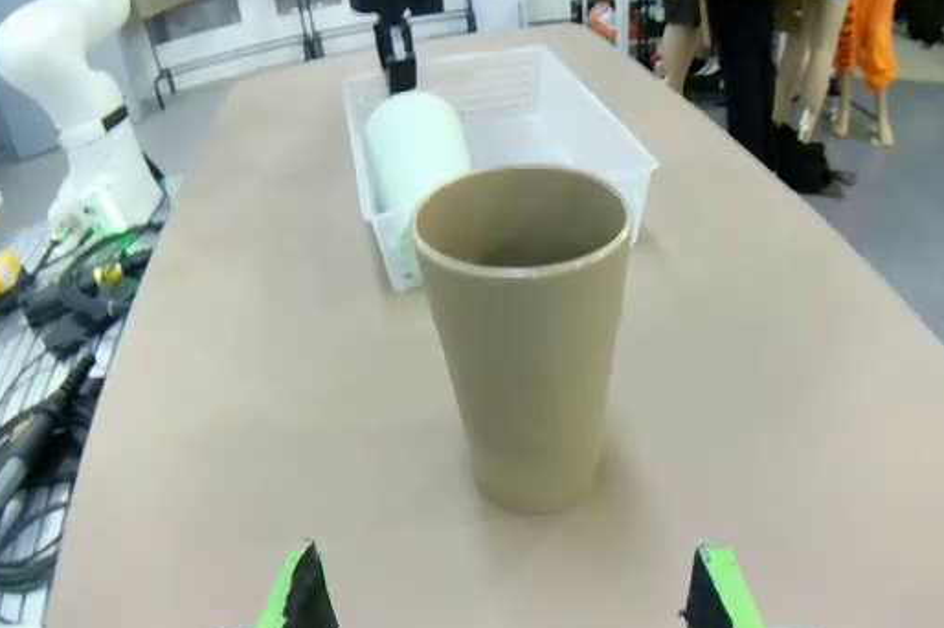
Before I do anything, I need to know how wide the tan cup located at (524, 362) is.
Approximately 7.2 cm
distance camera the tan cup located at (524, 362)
Approximately 25.4 cm
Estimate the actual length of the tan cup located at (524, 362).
Approximately 16.8 cm
